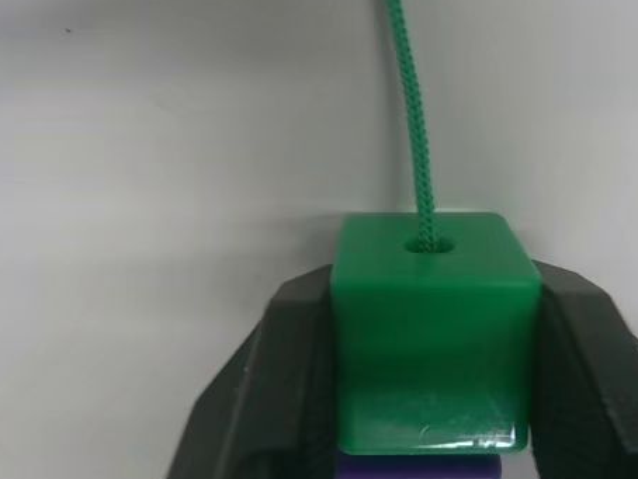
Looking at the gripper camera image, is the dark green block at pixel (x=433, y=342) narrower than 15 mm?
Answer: Nope
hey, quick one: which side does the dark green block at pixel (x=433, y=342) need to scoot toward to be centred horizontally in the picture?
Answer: Left
